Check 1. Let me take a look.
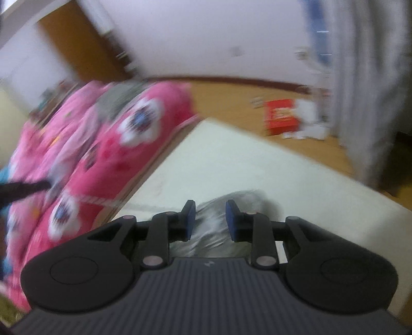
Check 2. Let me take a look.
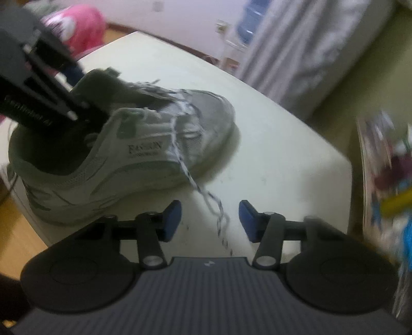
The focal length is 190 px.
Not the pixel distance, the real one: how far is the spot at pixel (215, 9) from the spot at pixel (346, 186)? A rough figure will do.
The spot at pixel (346, 186) lies at a distance from the spot at pixel (215, 9) of about 1.18 m.
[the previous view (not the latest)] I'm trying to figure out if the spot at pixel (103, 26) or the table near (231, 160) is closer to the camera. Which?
When the spot at pixel (103, 26) and the table near (231, 160) are compared by distance to the camera, the closer is the table near (231, 160).
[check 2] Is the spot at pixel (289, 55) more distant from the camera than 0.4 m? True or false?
True.
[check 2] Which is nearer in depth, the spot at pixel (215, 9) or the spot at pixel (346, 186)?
Of the two, the spot at pixel (215, 9) and the spot at pixel (346, 186), the one nearest the camera is the spot at pixel (346, 186).
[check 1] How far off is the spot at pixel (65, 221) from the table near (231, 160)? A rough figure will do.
Measured point to point, the table near (231, 160) and the spot at pixel (65, 221) are 0.83 m apart.
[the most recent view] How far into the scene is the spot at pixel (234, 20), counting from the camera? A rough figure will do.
The camera is separated from the spot at pixel (234, 20) by 0.94 m.
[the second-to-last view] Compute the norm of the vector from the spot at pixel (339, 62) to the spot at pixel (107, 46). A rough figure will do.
Going straight from the spot at pixel (339, 62) to the spot at pixel (107, 46) covers 3.18 m.
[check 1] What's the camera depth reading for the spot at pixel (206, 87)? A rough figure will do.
The spot at pixel (206, 87) sits 1.71 m from the camera.
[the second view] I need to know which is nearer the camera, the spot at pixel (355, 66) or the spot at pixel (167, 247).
Between the spot at pixel (355, 66) and the spot at pixel (167, 247), the one more in the foreground is the spot at pixel (167, 247).
